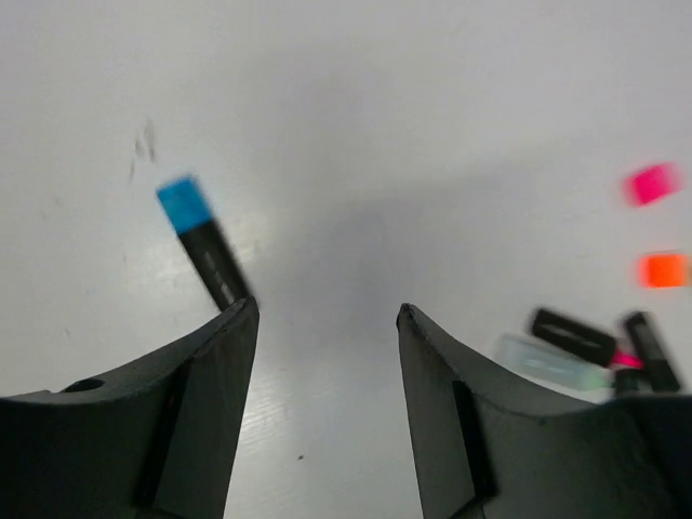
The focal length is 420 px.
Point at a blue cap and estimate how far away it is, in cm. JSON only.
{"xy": [181, 199], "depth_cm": 27.1}
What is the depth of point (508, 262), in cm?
32.2
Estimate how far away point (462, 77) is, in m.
0.306
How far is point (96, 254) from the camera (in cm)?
27.8
